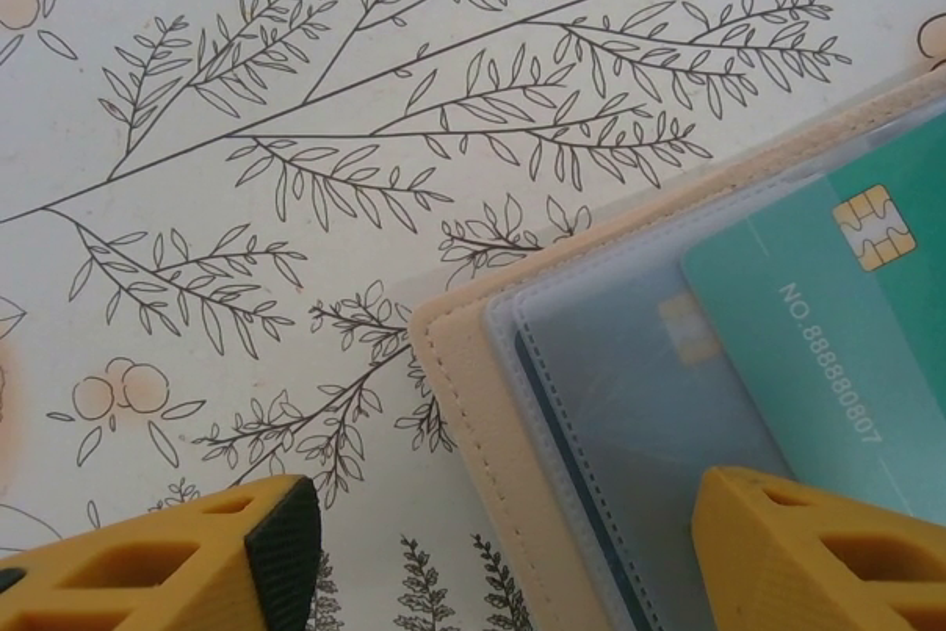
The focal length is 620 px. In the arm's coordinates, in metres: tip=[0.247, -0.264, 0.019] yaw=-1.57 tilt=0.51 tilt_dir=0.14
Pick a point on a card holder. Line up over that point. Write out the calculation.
Card holder: pixel (470, 382)
Spot straight below the gripper: (513, 478)
Gap right in the picture ≈ -0.007 m
Gap up in the picture ≈ 0.017 m
Picture right, in the arm's axes = (cos(yaw), sin(yaw)) = (cos(-1.57), sin(-1.57)) = (0.001, -1.000)
Picture up, in the arm's axes = (-sin(yaw), cos(yaw)) = (1.000, 0.001)
Move = gap right × picture right + gap up × picture up = -0.007 × (0.001, -1.000) + 0.017 × (1.000, 0.001) = (0.017, 0.007) m
New position = tip + move = (0.247, -0.264) + (0.017, 0.007) = (0.264, -0.257) m
Length of the move = √(0.017² + 0.007²) = 0.018 m
Already lined up (within 0.02 m)? 0.018 < 0.02, so yes
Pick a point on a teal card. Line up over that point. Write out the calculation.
Teal card: pixel (877, 320)
Spot straight below the gripper: (513, 478)
Gap right in the picture ≈ 0.057 m
Gap up in the picture ≈ 0.027 m
Picture right, in the arm's axes = (cos(yaw), sin(yaw)) = (cos(-1.57), sin(-1.57)) = (0.001, -1.000)
Picture up, in the arm's axes = (-sin(yaw), cos(yaw)) = (1.000, 0.001)
Move = gap right × picture right + gap up × picture up = 0.057 × (0.001, -1.000) + 0.027 × (1.000, 0.001) = (0.027, -0.057) m
New position = tip + move = (0.247, -0.264) + (0.027, -0.057) = (0.274, -0.321) m
Length of the move = √(0.027² + (-0.057)²) = 0.063 m
Already lined up (within 0.02 m)? 0.063 ≥ 0.02, so no
